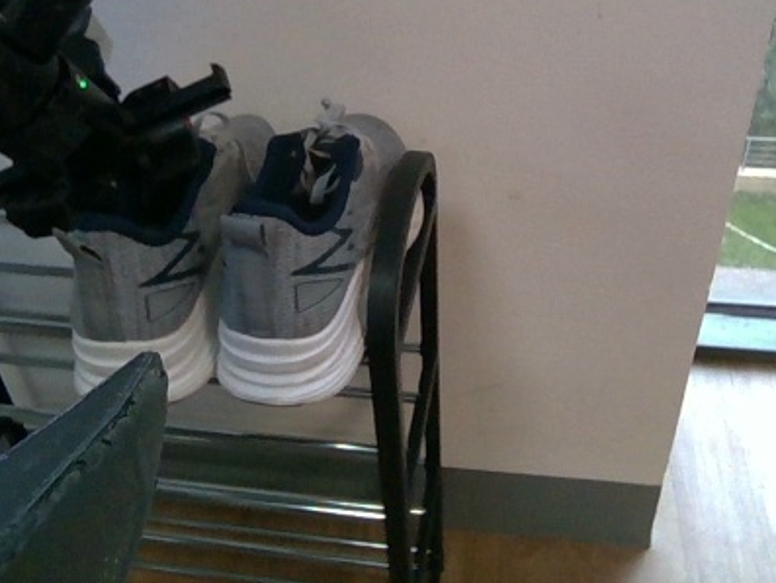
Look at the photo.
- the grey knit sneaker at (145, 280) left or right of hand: left
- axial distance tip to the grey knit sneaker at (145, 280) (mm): 265
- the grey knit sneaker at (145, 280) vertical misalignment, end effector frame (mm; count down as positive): 174
